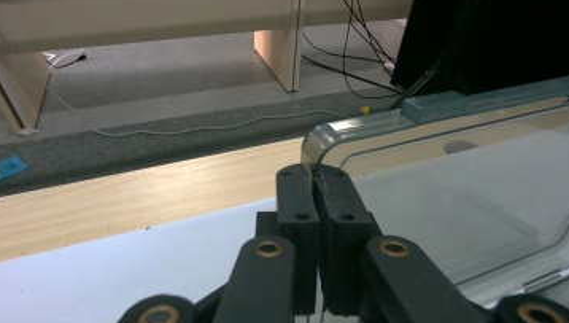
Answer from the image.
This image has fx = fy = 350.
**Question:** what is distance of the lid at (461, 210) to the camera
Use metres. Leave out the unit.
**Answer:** 0.195

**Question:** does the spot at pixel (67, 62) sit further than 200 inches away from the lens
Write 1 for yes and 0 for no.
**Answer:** 0

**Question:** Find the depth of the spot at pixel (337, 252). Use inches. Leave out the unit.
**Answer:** 3.1

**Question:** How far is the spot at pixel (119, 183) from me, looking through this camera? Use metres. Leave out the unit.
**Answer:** 0.331

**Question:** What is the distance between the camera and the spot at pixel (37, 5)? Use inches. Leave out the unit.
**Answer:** 43.5

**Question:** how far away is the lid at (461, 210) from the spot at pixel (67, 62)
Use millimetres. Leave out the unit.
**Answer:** 2037

